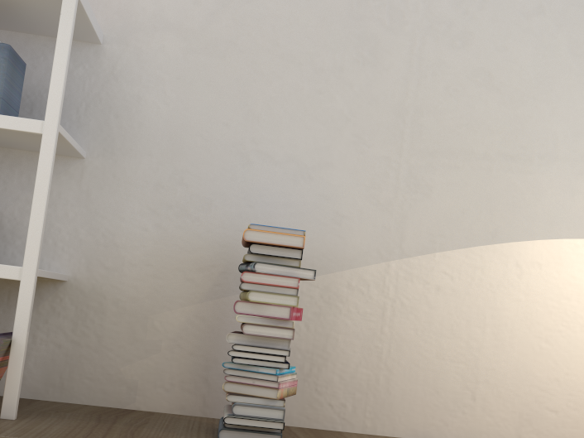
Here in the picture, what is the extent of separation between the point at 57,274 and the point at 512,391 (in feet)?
5.79

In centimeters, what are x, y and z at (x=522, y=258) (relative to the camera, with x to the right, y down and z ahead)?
(91, 16, 289)

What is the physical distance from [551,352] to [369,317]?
29.1 inches

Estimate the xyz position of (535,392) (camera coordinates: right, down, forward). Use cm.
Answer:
(96, 68, 283)

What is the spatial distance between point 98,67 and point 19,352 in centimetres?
115

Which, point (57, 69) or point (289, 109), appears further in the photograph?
point (289, 109)

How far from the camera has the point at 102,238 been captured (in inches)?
109

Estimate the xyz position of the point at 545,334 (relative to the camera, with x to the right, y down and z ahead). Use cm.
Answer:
(100, 45, 286)

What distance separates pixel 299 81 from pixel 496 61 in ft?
2.64

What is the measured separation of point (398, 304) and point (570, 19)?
54.0 inches

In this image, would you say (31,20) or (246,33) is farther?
(246,33)

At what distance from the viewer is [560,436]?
282 centimetres

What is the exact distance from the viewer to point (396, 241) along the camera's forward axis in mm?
2857

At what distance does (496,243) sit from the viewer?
2.89m

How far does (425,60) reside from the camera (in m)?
2.95

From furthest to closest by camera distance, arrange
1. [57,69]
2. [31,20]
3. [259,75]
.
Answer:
[259,75]
[31,20]
[57,69]

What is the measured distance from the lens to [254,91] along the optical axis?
288 centimetres

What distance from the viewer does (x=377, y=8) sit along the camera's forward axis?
296 cm

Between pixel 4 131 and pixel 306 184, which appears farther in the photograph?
pixel 306 184

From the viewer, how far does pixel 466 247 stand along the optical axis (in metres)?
2.88

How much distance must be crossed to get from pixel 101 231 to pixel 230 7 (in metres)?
1.00

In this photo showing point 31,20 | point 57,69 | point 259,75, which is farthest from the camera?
point 259,75

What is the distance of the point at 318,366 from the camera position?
2774 millimetres
